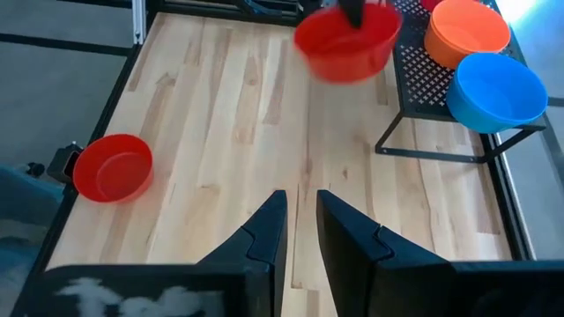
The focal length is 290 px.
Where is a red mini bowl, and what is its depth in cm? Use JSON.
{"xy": [112, 173], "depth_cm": 48.5}
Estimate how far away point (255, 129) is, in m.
0.55
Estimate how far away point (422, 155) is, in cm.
54.5
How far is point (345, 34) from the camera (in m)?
0.38
